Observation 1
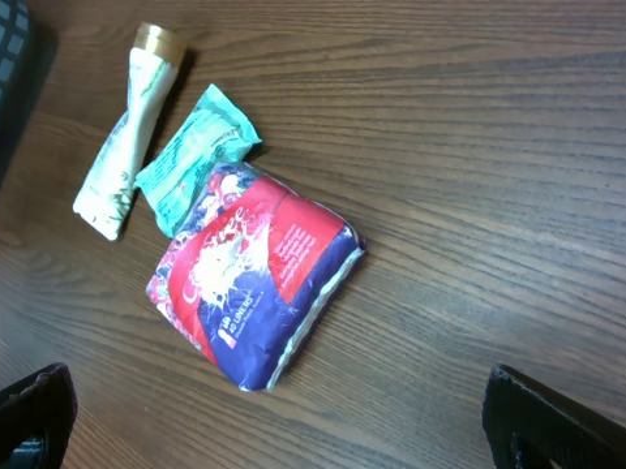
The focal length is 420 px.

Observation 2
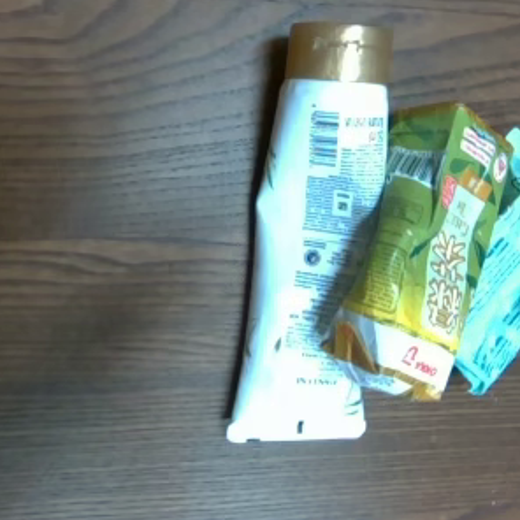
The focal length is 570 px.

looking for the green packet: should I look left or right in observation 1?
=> left
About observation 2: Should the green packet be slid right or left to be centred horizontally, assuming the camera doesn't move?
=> left
